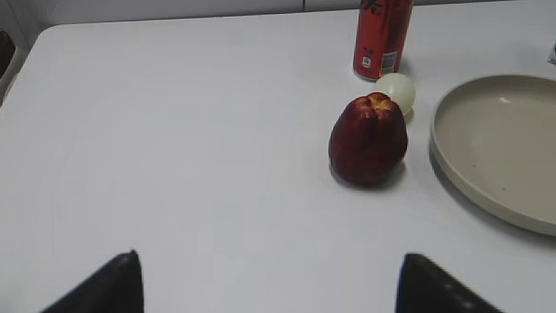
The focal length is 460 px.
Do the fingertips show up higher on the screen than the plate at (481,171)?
No.
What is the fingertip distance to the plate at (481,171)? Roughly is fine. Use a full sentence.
The plate lies roughly 0.40 m from the fingertips.
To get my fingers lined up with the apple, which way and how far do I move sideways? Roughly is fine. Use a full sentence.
The side-to-side move that centers the gripper on the apple is 0.10 m to the right.
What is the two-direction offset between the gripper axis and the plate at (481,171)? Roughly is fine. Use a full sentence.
In the gripper's own frame, pointing the fingers straight at the plate at (481,171) calls for a shift of 0.22 m to the right and 0.09 m down.
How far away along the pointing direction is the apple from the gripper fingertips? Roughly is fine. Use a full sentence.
The remaining forward travel before the fingers are even with the apple is 0.30 m.
